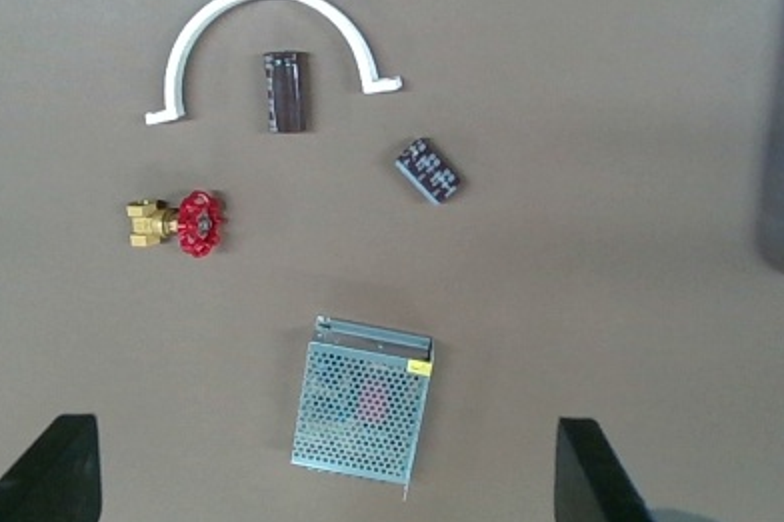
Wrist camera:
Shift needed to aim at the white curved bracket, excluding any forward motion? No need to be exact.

right 7 millimeters and up 88 millimeters

